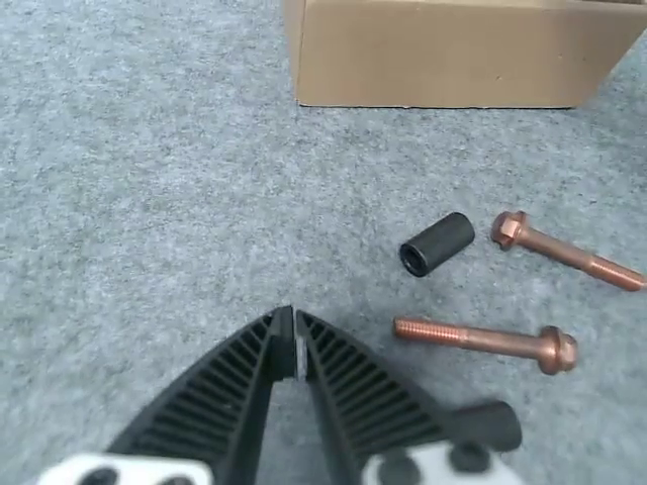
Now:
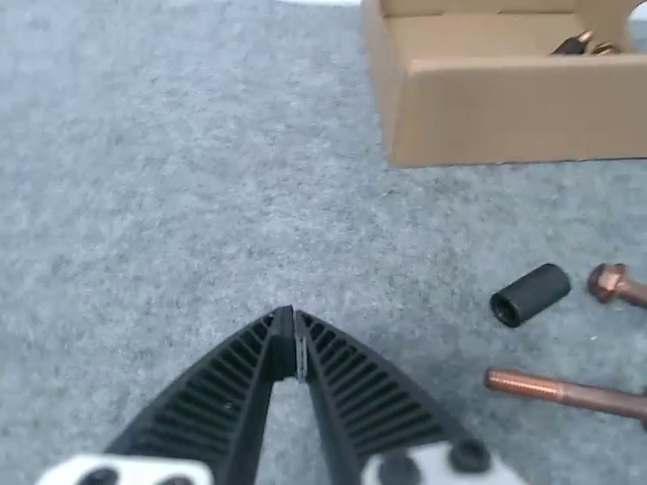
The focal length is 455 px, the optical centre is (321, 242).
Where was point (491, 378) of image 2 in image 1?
[399, 327]
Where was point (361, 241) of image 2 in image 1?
[268, 193]
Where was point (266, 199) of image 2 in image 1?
[163, 149]
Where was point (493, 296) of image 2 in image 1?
[402, 246]
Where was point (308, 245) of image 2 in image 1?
[211, 197]
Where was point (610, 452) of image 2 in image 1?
[508, 391]
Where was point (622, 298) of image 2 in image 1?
[521, 245]
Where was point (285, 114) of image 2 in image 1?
[185, 56]
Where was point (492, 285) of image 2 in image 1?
[401, 235]
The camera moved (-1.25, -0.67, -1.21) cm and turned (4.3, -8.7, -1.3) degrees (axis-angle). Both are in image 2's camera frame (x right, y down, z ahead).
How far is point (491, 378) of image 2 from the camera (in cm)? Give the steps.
In image 1: (399, 327)
Lens distortion: small
Without the rotation = (399, 327) rotated by (-4.3, 8.7, 1.3) degrees = (472, 370)
Shift in x = 472 - 491 = -19 px
Pixels from centre = 472 - 321 = 151 px
Depth = (focal length × move right - pixels from centre × move ahead) / shift = (455 × (-1.25) - 151 × (-1.21)) / (-19) = (-568.75 - (-182.71)) / (-19) = -386.04 / (-19) = 20.3 cm
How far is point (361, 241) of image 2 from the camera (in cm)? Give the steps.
In image 1: (268, 193)
Lens distortion: small
Without the rotation = (268, 193) rotated by (-4.3, 8.7, 1.3) degrees = (338, 227)
Shift in x = 338 - 361 = -23 px
Pixels from centre = 338 - 321 = 17 px
Depth = (focal length × move right - pixels from centre × move ahead) / shift = (455 × (-1.25) - 17 × (-1.21)) / (-23) = (-568.75 - (-20.57)) / (-23) = -548.18 / (-23) = 23.8 cm
